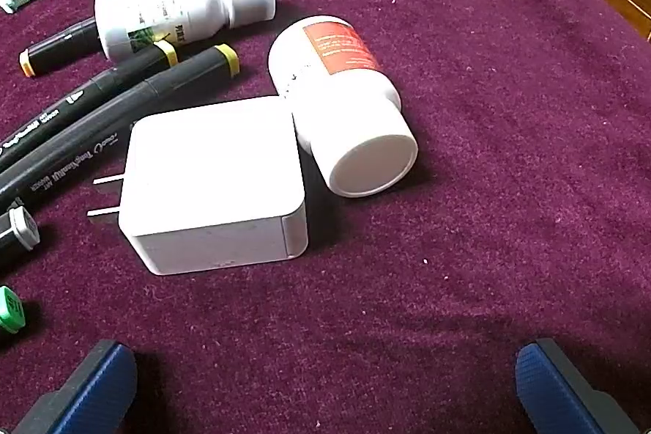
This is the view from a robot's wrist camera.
Operator: What is the distance between the camera and the white pill bottle at (344, 105)? No need to be exact. Tell me briefly.
Robot: It's roughly 5 inches from the lens.
Operator: is the white pill bottle at (344, 105) thinner than 2 inches across
Robot: Yes.
